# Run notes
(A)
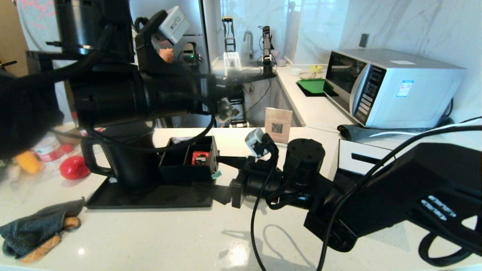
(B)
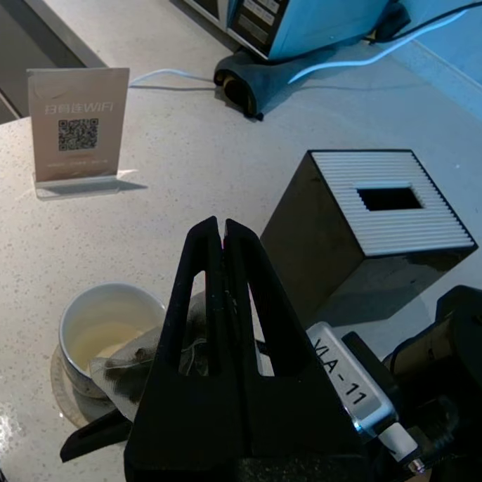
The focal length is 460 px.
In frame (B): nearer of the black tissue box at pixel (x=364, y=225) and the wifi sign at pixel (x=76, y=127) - The black tissue box
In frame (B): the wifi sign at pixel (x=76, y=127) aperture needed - 98 millimeters
